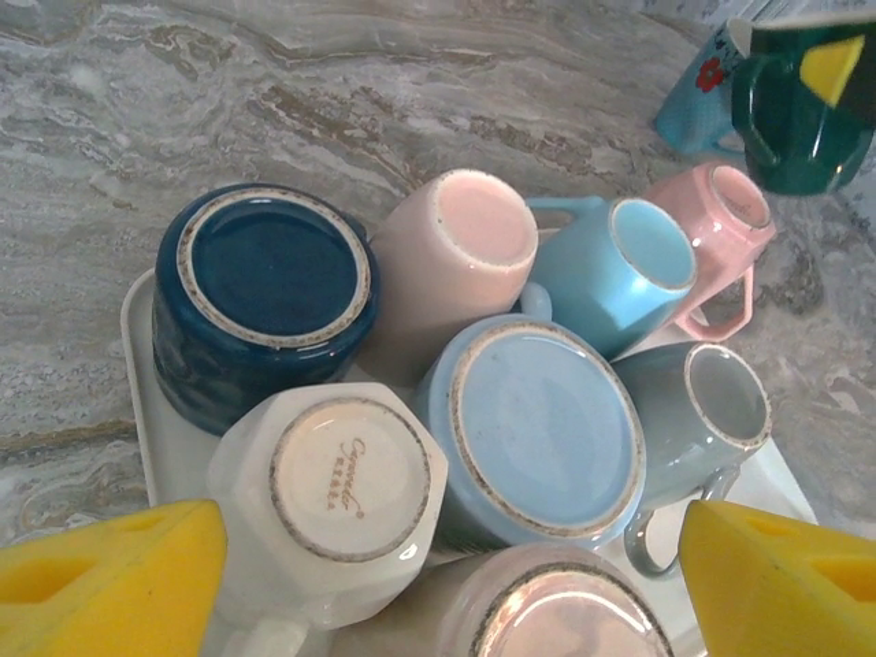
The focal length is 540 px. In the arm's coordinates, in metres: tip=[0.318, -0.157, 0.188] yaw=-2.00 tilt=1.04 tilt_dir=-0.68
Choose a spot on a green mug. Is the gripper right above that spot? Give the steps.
Green mug: at (800, 117)
Spot straight below the gripper: (363, 572)
Offset right in the picture ≈ 0.264 m
Offset up in the picture ≈ 0.284 m
Picture right, in the arm's axes = (cos(yaw), sin(yaw)) = (cos(-2.00), sin(-2.00)) = (-0.416, -0.909)
Picture up, in the arm's axes = (-sin(yaw), cos(yaw)) = (0.909, -0.416)
Move = offset right × picture right + offset up × picture up = 0.264 × (-0.416, -0.909) + 0.284 × (0.909, -0.416) = (0.148, -0.358) m
New position = tip + move = (0.318, -0.157) + (0.148, -0.358) = (0.466, -0.515) m
Length of the move = √(0.148² + (-0.358)²) = 0.387 m
Lined up (within 0.02 m)? 0.387 ≥ 0.02, so no
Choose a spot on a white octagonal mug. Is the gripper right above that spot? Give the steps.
White octagonal mug: at (334, 478)
Spot straight below the gripper: (363, 572)
Offset right in the picture ≈ -0.011 m
Offset up in the picture ≈ 0.024 m
Picture right, in the arm's axes = (cos(yaw), sin(yaw)) = (cos(-2.00), sin(-2.00)) = (-0.416, -0.909)
Picture up, in the arm's axes = (-sin(yaw), cos(yaw)) = (0.909, -0.416)
Move = offset right × picture right + offset up × picture up = -0.011 × (-0.416, -0.909) + 0.024 × (0.909, -0.416) = (0.026, 0.000) m
New position = tip + move = (0.318, -0.157) + (0.026, 0.000) = (0.344, -0.157) m
Length of the move = √(0.026² + 0.000²) = 0.026 m
Lined up (within 0.02 m)? 0.026 ≥ 0.02, so no
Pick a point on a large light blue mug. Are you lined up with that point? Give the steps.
Large light blue mug: at (548, 423)
Spot straight below the gripper: (363, 572)
Offset right in the picture ≈ 0.078 m
Offset up in the picture ≈ 0.062 m
Picture right, in the arm's axes = (cos(yaw), sin(yaw)) = (cos(-2.00), sin(-2.00)) = (-0.416, -0.909)
Picture up, in the arm's axes = (-sin(yaw), cos(yaw)) = (0.909, -0.416)
Move = offset right × picture right + offset up × picture up = 0.078 × (-0.416, -0.909) + 0.062 × (0.909, -0.416) = (0.024, -0.097) m
New position = tip + move = (0.318, -0.157) + (0.024, -0.097) = (0.342, -0.254) m
Length of the move = √(0.024² + (-0.097)²) = 0.100 m
Lined up (within 0.02 m)? 0.100 ≥ 0.02, so no
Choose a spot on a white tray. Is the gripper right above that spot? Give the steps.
White tray: at (137, 357)
Spot straight below the gripper: (363, 572)
Offset right in the picture ≈ -0.088 m
Offset up in the picture ≈ 0.097 m
Picture right, in the arm's axes = (cos(yaw), sin(yaw)) = (cos(-2.00), sin(-2.00)) = (-0.416, -0.909)
Picture up, in the arm's axes = (-sin(yaw), cos(yaw)) = (0.909, -0.416)
Move = offset right × picture right + offset up × picture up = -0.088 × (-0.416, -0.909) + 0.097 × (0.909, -0.416) = (0.125, 0.040) m
New position = tip + move = (0.318, -0.157) + (0.125, 0.040) = (0.443, -0.117) m
Length of the move = √(0.125² + 0.040²) = 0.131 m
Lined up (within 0.02 m)? 0.131 ≥ 0.02, so no
